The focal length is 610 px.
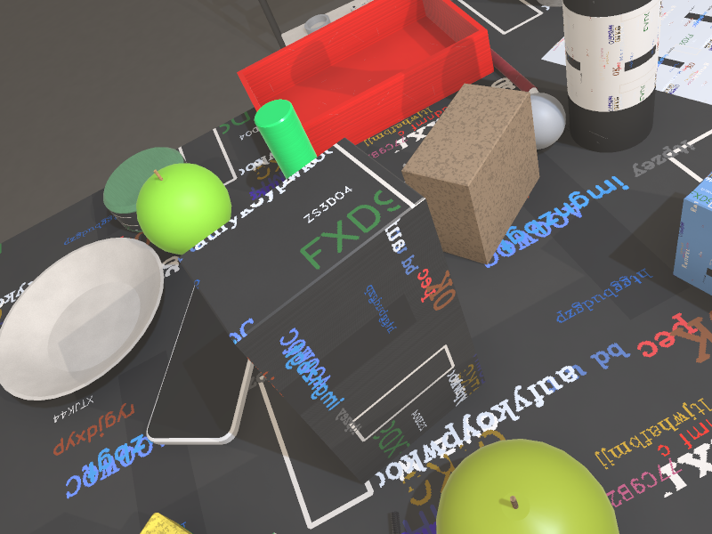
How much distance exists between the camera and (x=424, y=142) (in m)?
0.410

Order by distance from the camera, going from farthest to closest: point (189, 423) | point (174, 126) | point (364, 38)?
point (174, 126)
point (364, 38)
point (189, 423)

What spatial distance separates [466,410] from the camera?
37.6 cm

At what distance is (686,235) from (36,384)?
47.2 cm

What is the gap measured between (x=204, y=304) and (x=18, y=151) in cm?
232.4

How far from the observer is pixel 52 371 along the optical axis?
0.498 metres

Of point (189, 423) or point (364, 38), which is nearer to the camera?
point (189, 423)

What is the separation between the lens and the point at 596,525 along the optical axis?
0.260m

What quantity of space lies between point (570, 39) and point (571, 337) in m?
0.199

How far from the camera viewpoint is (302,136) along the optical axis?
0.488 m

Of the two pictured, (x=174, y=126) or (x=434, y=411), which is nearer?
(x=434, y=411)

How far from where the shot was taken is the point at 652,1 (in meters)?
0.375

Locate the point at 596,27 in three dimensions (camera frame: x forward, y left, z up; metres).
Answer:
(0.386, -0.152, 0.151)

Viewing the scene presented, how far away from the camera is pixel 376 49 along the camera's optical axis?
639 mm

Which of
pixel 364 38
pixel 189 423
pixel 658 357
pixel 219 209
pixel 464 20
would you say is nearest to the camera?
pixel 658 357

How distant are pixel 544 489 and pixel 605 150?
291mm

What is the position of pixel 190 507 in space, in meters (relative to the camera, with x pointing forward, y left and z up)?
(0.394, 0.106, -0.155)

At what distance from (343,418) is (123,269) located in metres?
0.313

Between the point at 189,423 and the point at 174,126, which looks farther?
the point at 174,126

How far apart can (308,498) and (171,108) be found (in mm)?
2112

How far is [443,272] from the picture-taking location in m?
0.292

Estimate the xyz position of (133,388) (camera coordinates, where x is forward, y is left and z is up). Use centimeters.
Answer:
(46.9, 17.1, -9.3)

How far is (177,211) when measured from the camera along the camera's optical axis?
0.485 meters
